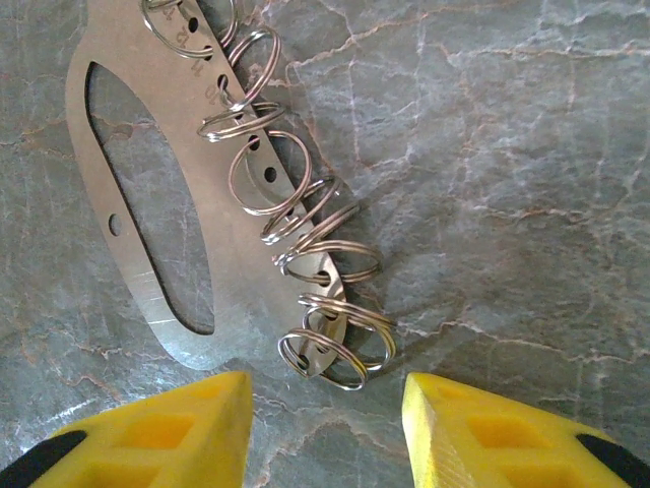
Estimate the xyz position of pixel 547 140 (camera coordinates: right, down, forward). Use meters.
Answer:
(0.042, -0.019, 0.075)

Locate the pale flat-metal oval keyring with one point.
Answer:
(198,167)

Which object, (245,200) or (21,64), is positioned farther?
(21,64)

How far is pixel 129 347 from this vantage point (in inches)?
5.78

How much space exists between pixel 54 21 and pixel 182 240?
104 millimetres

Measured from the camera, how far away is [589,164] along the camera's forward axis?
0.072 meters

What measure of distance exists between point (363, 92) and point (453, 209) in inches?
1.36

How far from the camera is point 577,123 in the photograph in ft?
0.237

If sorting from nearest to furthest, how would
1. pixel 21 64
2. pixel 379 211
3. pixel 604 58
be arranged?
pixel 604 58, pixel 379 211, pixel 21 64

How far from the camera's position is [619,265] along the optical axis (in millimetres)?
71

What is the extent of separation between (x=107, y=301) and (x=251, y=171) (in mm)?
87

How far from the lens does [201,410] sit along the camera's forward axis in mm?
72

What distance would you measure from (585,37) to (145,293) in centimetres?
14.1

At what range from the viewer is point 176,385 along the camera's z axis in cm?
13.6

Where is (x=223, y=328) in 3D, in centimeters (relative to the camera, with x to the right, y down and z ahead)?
(-3.2, 2.7, 12.1)

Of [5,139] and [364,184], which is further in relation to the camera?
[5,139]

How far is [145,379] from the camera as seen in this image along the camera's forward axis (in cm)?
14.4

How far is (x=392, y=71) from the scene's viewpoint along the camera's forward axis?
0.088 meters
